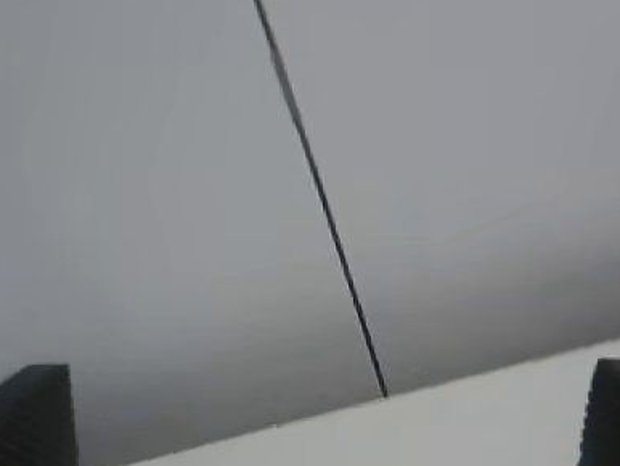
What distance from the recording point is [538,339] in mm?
568

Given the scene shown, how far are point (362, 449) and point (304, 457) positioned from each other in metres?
0.034

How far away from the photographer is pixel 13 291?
498 millimetres

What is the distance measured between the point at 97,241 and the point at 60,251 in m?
0.022

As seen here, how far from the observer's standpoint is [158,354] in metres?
0.537

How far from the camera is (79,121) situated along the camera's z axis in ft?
1.444

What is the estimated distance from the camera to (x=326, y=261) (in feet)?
1.671

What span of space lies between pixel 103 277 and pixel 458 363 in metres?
0.245

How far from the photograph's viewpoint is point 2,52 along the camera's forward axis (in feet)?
1.360

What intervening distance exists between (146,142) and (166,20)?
0.070 m

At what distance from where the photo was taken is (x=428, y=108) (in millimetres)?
457

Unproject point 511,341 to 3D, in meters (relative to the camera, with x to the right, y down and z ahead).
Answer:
(0.138, 0.074, 0.567)

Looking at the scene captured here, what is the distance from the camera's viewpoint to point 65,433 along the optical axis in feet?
0.395

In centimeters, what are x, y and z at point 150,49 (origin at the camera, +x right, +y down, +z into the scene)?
(-8.0, -9.2, 42.0)

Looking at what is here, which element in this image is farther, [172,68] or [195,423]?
[195,423]

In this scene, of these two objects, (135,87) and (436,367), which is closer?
(135,87)

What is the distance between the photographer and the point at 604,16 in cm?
43.5

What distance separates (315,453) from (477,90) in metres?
0.224

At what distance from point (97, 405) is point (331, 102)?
0.263 meters

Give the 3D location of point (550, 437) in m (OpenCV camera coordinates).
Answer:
(0.128, 0.109, 0.443)
